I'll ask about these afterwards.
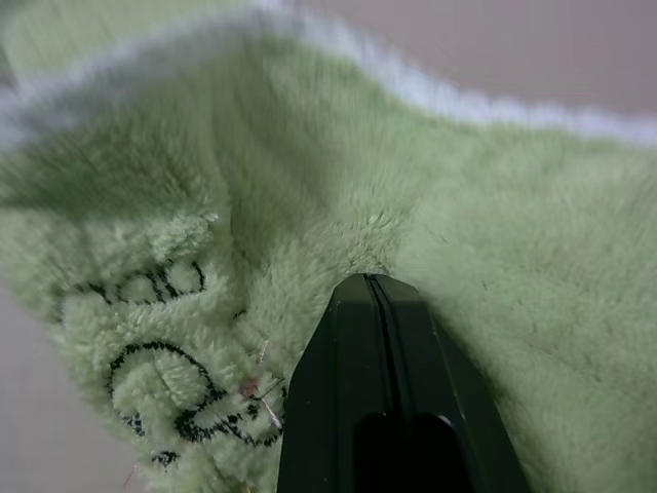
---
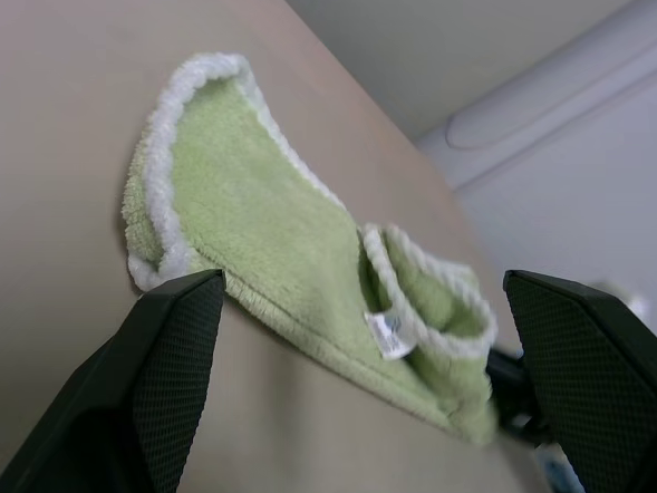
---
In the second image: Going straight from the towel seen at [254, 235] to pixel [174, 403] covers 12.2 centimeters.
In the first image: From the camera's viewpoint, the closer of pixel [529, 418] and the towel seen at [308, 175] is pixel [529, 418].
